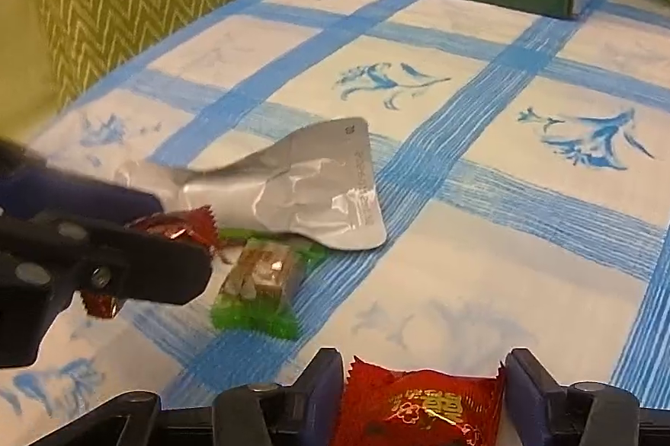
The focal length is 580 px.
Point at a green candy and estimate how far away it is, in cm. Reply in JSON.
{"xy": [258, 286], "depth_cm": 18.3}
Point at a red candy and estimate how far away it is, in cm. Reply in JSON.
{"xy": [417, 412], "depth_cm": 14.4}
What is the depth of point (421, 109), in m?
0.271
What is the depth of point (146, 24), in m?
0.908
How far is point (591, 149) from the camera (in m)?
0.242
